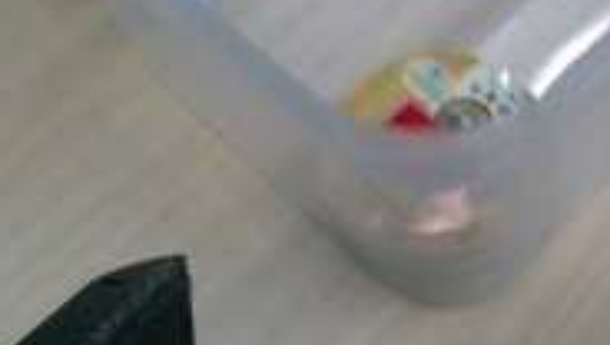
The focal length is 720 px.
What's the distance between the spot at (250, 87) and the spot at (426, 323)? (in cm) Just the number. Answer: 10.1
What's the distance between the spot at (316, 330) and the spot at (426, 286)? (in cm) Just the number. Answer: 3.7
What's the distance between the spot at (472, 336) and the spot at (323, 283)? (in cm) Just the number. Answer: 5.1
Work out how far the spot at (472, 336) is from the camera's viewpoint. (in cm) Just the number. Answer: 21.2
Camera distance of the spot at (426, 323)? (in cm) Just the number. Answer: 21.7
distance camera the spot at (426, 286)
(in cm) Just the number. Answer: 22.3
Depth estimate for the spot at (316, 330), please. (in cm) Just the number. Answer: 22.4
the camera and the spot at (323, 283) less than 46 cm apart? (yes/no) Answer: yes
